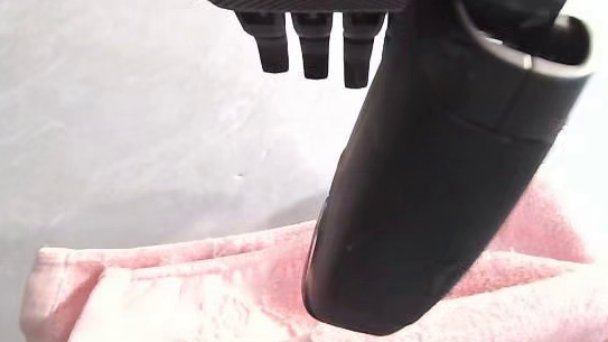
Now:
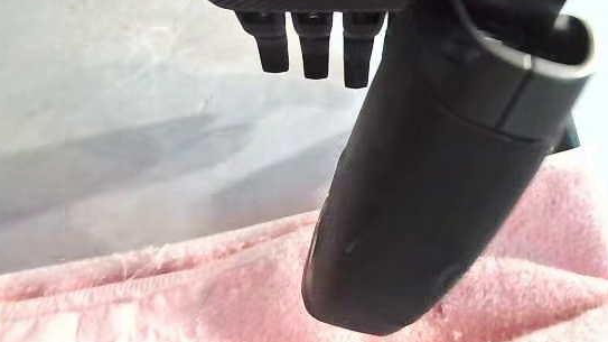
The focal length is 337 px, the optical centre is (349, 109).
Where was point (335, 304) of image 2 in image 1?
on the gripper
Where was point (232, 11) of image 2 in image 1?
on the gripper
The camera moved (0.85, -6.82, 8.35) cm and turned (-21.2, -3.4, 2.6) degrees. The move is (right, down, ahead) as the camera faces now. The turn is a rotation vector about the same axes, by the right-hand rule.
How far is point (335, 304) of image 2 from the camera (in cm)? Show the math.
Same point in image 1: it moves with the camera, so can't triangulate
Depth: about 8.7 cm
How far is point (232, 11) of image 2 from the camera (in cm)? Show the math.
Same point in image 1: it moves with the camera, so can't triangulate
Depth: about 5.1 cm
